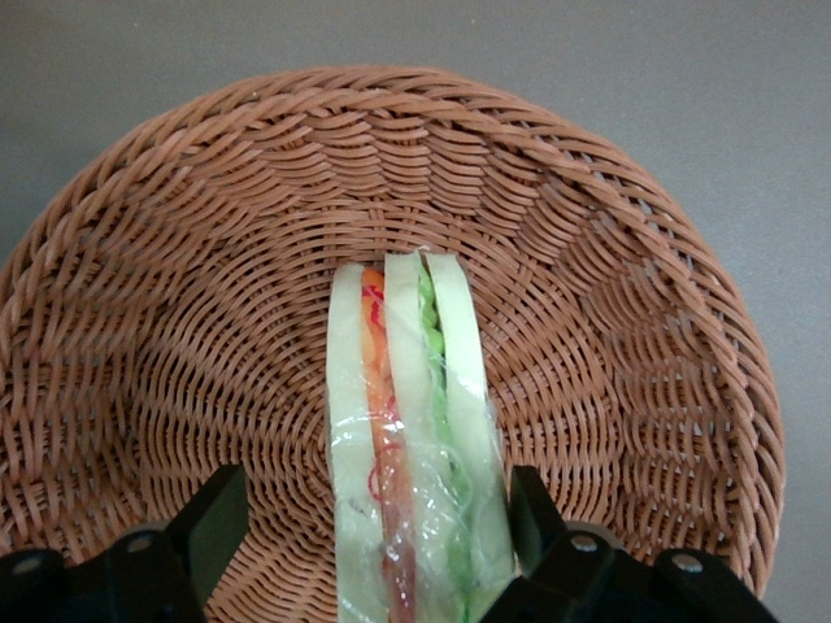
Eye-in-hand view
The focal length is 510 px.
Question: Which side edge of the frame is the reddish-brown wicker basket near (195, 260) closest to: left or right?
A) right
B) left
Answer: B

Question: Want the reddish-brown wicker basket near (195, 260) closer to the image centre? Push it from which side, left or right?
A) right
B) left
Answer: B

